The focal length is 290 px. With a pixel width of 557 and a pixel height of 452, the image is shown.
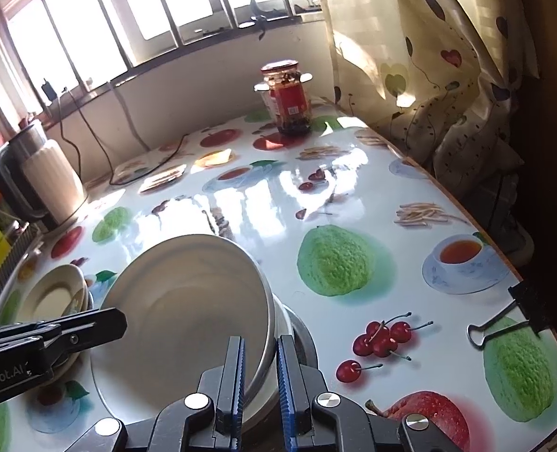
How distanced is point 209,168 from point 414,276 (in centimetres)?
37.5

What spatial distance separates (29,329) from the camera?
0.119 metres

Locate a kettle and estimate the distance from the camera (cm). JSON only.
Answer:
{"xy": [40, 180], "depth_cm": 42.4}

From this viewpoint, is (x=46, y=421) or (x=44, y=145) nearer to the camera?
(x=46, y=421)

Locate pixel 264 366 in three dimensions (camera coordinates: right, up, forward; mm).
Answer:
(-5, -55, 104)

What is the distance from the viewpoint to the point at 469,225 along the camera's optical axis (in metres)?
0.262

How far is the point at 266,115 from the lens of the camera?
25.54 inches

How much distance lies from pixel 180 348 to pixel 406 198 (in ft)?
0.924

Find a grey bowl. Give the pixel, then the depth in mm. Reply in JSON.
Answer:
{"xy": [303, 339], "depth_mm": 168}

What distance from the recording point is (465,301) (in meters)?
0.201

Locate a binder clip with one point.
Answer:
[530, 308]

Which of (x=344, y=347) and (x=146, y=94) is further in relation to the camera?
(x=146, y=94)

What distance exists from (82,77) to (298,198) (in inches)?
27.03

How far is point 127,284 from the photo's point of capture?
0.507ft

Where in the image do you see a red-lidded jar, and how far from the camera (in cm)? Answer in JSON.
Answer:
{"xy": [289, 95], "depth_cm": 46.1}

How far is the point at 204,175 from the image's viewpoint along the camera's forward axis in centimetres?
47.1

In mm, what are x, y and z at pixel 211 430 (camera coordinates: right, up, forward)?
(-17, -54, 61)

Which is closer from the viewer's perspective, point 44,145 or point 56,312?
point 56,312

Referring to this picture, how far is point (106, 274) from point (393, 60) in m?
0.621

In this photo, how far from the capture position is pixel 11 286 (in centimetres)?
39.9

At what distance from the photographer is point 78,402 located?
0.643ft

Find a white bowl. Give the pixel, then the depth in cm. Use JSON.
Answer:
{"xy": [186, 307], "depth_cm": 16.1}
